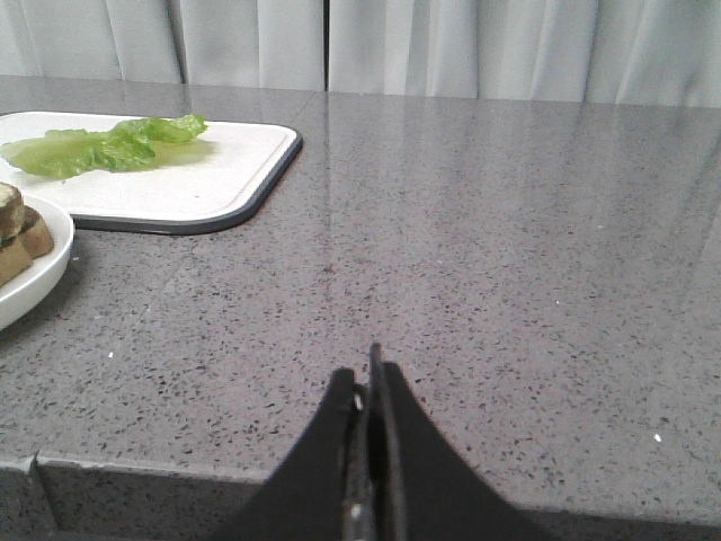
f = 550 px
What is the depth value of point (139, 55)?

Approximately 29.7 in.

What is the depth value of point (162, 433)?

Approximately 8.1 in.

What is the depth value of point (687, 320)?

Approximately 11.1 in.

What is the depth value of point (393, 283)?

Approximately 12.1 in.

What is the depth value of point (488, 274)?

Approximately 12.5 in.

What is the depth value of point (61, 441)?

Approximately 8.0 in.

